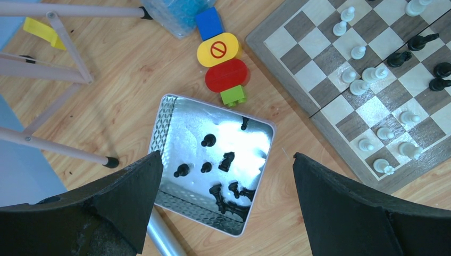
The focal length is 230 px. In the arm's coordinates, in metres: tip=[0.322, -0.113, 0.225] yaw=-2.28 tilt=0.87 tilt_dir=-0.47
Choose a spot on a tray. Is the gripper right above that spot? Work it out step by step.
Tray: at (160, 134)
Where the gripper would land: (263, 135)
Error right in the image: about -0.161 m
Error up in the image: about -0.003 m
Image right, in the arm's axes = (cos(yaw), sin(yaw)) = (cos(-2.28), sin(-2.28)) = (-0.651, -0.759)
Image up, in the arm's axes = (-sin(yaw), cos(yaw)) = (0.759, -0.651)
Move = error right * image right + error up * image up = -0.161 * (-0.651, -0.759) + (-0.003) * (0.759, -0.651) = (0.103, 0.124) m
Goal = tip + move = (0.322, -0.113) + (0.103, 0.124) = (0.425, 0.011) m
Distance to move = sqrt(0.103^2 + 0.124^2) = 0.161 m
Lined up (within 0.02 m)? 0.161 >= 0.02, so no
